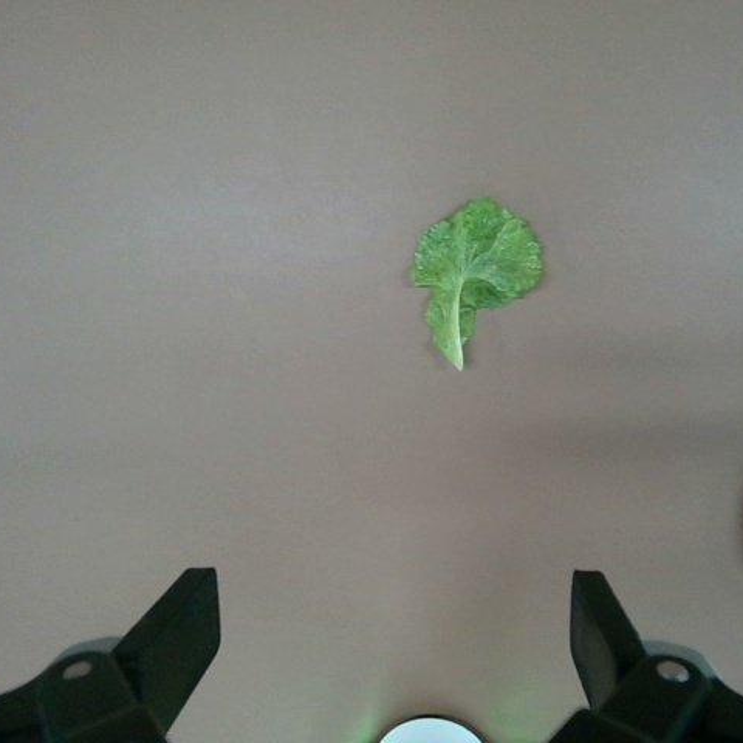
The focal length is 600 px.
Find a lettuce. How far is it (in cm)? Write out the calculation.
Pixel: (477, 259)
Edge pixels: (425, 319), (515, 217)
Apparent span = √((515 − 425)² + (319 − 217)²) = 136 px
Actual span ≈ 13.9 cm
Distance = focal length × actual span ÷ apparent span = 600 × 13.9 ÷ 136 = 61.3 cm
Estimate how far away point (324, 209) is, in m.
0.626
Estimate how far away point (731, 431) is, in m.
0.648
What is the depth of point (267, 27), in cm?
59.6
